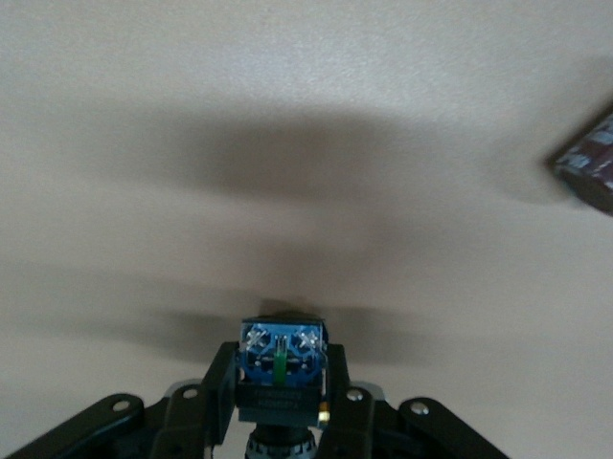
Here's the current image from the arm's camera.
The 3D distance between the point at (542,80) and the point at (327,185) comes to 8.9 centimeters.
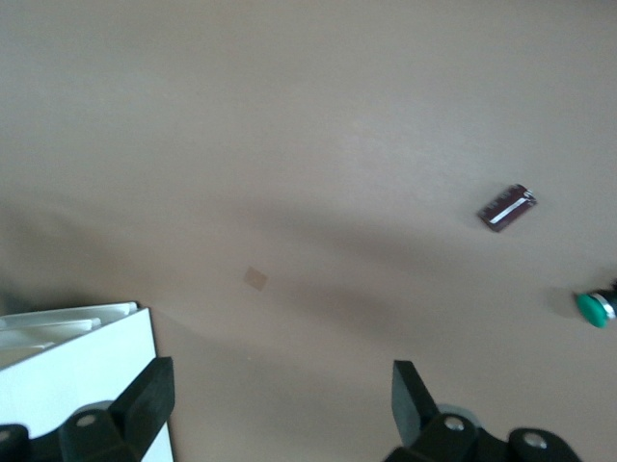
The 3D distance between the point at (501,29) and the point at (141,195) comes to 49.8 centimeters.
